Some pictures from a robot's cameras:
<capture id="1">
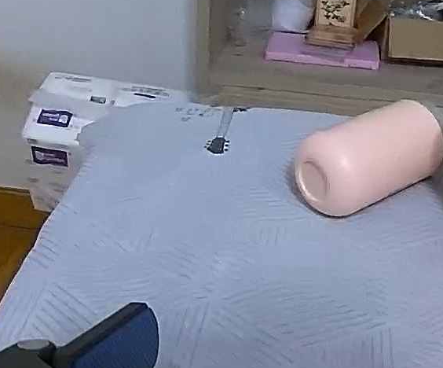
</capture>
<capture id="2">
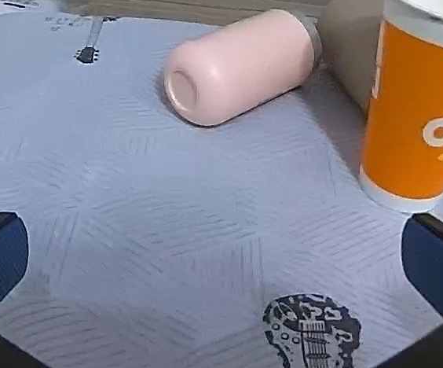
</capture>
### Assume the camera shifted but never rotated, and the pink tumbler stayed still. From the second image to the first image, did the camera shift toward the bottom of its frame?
no

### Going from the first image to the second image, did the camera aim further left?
no

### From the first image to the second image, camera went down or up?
down

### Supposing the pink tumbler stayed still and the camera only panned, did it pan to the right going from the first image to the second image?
yes

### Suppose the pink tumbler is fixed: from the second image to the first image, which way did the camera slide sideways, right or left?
left

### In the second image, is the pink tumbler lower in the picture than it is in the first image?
no

